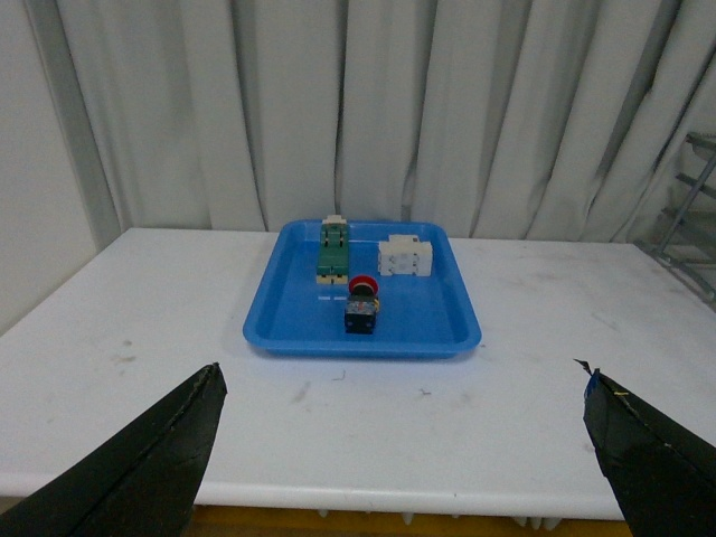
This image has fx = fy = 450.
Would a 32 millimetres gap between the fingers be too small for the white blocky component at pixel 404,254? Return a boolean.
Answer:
true
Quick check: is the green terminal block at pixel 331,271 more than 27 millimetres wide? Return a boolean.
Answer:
true
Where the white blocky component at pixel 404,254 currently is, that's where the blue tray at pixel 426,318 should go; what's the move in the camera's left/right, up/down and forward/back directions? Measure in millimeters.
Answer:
left: 21, up: 83, forward: 70
